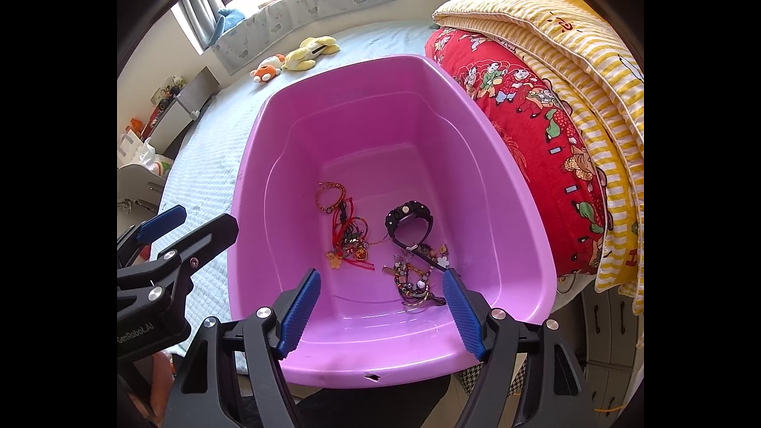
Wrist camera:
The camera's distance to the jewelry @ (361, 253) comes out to 31.1 centimeters.
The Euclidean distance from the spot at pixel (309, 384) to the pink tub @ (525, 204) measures 19.7 centimeters.
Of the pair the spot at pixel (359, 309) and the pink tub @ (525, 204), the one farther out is the spot at pixel (359, 309).
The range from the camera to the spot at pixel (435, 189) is 33.0 centimeters.
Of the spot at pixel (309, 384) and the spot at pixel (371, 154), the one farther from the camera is the spot at pixel (371, 154).
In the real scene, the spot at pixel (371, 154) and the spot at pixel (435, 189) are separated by 14.5 centimeters, point to point.
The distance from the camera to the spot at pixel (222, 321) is 30.5 centimeters.
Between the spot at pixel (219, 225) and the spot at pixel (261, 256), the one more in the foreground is the spot at pixel (219, 225).
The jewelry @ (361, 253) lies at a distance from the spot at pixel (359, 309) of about 8.8 centimeters.
